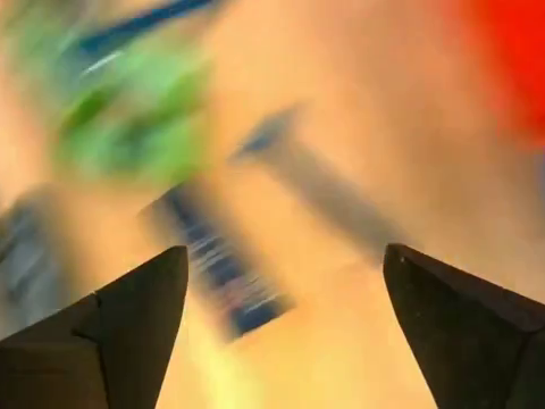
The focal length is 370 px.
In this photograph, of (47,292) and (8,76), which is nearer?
(47,292)

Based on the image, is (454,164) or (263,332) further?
(263,332)

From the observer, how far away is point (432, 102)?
204mm

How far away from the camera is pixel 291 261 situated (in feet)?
0.756

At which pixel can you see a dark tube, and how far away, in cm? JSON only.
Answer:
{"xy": [227, 278], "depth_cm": 24.1}

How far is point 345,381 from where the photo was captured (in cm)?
22.8

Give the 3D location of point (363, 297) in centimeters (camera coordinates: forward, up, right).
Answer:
(22.1, -5.5, 5.4)

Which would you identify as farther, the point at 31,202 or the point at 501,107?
the point at 31,202

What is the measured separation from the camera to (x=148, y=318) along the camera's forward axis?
2.98 inches

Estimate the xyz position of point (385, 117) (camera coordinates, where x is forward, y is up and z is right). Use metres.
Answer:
(0.211, 0.049, 0.064)

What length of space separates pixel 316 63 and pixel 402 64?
4.8cm

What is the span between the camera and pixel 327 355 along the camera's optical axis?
22.9cm

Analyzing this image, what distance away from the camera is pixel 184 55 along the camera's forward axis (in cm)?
23.7

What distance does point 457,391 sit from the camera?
0.254ft

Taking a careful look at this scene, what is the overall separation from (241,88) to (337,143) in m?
0.070

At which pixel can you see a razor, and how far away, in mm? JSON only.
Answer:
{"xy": [312, 176], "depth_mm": 223}

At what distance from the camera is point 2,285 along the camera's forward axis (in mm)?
274

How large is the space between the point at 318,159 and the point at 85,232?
17.8cm

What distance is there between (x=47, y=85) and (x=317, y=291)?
0.801 feet
